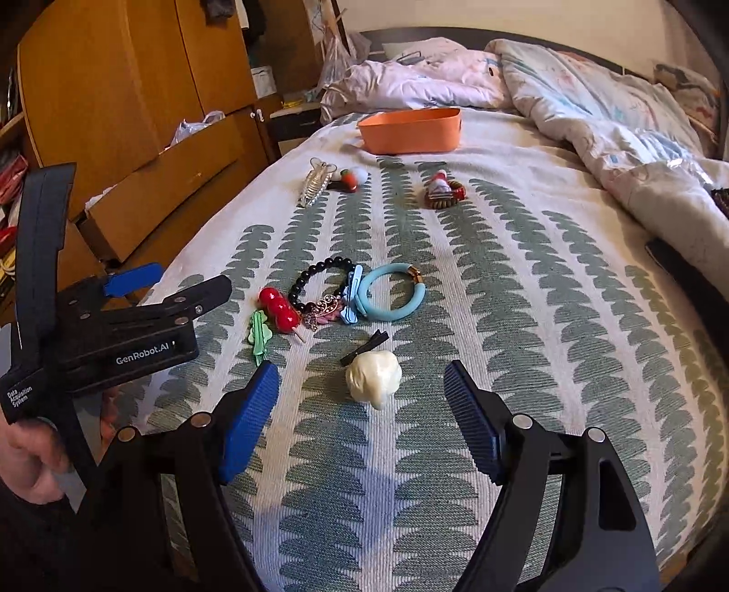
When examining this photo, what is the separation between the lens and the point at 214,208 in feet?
3.537

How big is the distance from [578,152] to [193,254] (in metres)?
0.701

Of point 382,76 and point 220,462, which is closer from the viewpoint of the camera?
point 220,462

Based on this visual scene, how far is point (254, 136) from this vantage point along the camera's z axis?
1.434 m

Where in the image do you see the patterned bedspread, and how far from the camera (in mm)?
(524, 255), 221 mm

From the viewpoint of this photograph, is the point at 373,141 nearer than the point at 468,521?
No

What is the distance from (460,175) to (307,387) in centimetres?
35.4

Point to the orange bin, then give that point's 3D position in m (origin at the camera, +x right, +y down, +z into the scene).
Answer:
(413,129), at (0.095, -0.291, 0.436)

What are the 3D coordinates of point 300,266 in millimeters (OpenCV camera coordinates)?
(-62, -27, 291)

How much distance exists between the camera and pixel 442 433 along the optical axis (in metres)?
0.148

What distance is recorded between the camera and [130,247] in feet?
2.174

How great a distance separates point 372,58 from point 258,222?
57.81 inches

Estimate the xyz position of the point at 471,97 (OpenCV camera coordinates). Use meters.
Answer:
(0.385, -0.672, 0.746)

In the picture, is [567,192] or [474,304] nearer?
[474,304]

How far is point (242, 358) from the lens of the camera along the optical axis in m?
0.210

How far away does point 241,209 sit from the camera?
405 mm

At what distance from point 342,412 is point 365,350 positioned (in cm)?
4.9

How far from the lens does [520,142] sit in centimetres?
49.4

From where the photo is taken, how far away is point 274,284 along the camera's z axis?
27.5 centimetres
